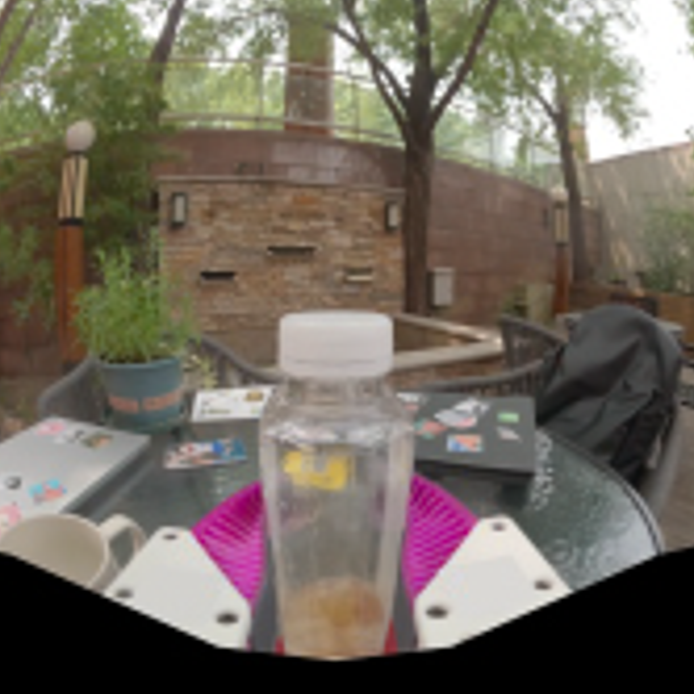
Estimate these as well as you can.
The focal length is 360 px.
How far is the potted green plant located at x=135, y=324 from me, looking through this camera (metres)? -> The depth of the potted green plant located at x=135, y=324 is 0.46 metres.
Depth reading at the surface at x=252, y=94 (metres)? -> The surface at x=252, y=94 has a depth from the camera of 2.80 metres.
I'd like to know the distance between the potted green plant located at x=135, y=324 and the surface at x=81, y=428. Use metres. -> The distance separating the potted green plant located at x=135, y=324 and the surface at x=81, y=428 is roughly 0.18 metres.
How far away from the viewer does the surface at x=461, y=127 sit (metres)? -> The picture puts the surface at x=461, y=127 at a depth of 3.53 metres.
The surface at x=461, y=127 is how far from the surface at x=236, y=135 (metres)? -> The actual distance between the surface at x=236, y=135 and the surface at x=461, y=127 is close to 2.55 metres.
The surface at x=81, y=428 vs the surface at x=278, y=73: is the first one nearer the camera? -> yes
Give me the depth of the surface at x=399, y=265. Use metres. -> The distance from the camera to the surface at x=399, y=265 is 3.48 metres.
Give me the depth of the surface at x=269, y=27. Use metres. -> Relative to the camera, the surface at x=269, y=27 sits at a depth of 2.58 metres.
